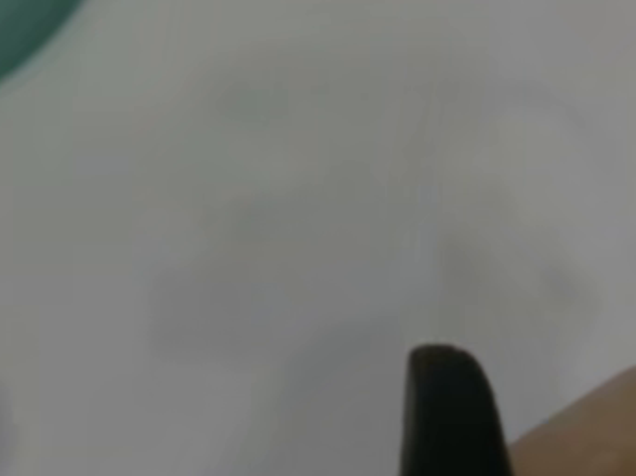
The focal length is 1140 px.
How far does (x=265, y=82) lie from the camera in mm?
392

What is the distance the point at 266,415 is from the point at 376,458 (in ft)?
0.153

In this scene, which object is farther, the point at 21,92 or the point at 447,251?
the point at 447,251

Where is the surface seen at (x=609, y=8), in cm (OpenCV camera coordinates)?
(12.2, -9.7, 48.2)

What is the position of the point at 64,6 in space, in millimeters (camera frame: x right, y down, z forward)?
(-80, -73, 353)

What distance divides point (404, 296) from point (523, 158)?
8.0 cm

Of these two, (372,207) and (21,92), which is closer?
(21,92)

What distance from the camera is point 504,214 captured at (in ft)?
1.453

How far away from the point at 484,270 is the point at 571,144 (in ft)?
0.232

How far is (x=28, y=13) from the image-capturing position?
348mm

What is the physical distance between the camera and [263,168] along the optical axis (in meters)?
0.389

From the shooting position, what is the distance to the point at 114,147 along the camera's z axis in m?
0.361

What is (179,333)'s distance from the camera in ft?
1.203

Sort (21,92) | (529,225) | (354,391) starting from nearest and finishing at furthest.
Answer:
(21,92) < (354,391) < (529,225)

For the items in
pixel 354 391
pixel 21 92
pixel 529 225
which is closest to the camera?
pixel 21 92

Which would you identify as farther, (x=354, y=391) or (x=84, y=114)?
(x=354, y=391)

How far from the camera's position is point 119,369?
1.163 feet

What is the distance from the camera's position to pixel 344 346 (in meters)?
0.400

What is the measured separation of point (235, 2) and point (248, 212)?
0.073 m

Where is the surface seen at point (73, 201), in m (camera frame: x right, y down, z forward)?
(-0.076, -0.011, 0.352)

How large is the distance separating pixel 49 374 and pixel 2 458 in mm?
27

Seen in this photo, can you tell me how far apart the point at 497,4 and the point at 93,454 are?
0.767ft

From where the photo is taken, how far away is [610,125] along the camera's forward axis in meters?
0.477
